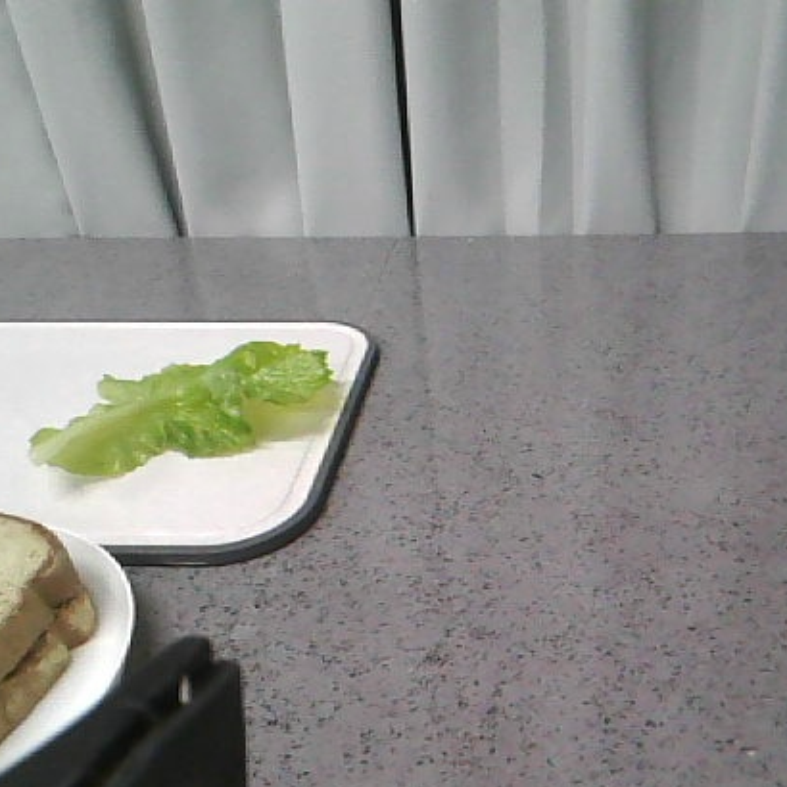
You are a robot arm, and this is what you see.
The gripper must shift which way to line up with the lettuce seen at (200,411), left or right?
left
Depth to the plate seen at (93,670), please. Use mm. A rough figure will do.
358
Sideways distance, fingertips to the plate seen at (93,670)? Use mm. A rough figure will do. Count right as positive.
-156
How far does the camera sit from the lettuce seen at (200,411)? Use mm. A rough figure will do.
503
